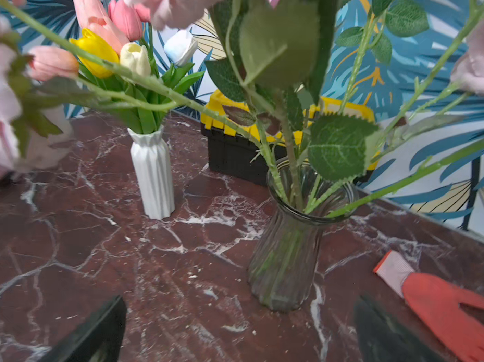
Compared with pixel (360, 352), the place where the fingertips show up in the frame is higher.
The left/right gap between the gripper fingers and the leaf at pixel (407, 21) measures 176 millimetres to the right.
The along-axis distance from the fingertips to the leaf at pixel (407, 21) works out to 225 millimetres.
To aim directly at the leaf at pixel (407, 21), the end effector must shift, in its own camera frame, up.
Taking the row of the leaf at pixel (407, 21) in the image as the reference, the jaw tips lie below it.
